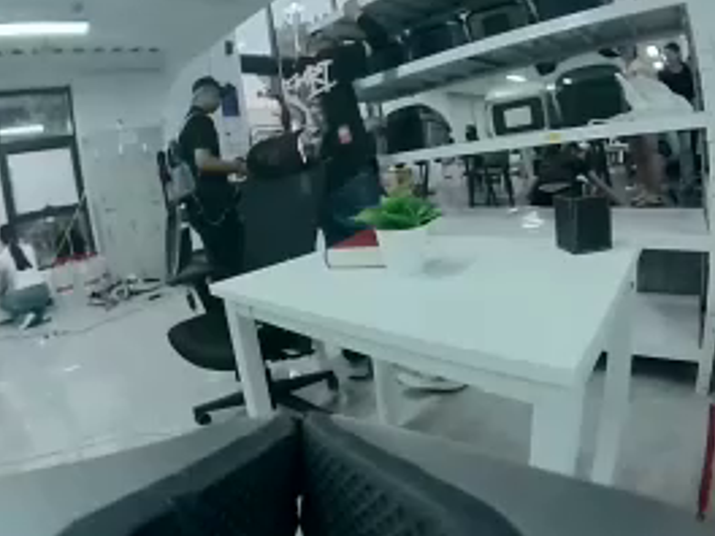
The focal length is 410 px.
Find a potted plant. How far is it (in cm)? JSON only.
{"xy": [402, 220], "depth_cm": 80.7}
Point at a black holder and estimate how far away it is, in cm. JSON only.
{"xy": [580, 215], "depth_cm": 73.9}
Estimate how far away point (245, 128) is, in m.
6.22
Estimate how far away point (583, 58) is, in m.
1.79
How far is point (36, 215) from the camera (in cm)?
457.7
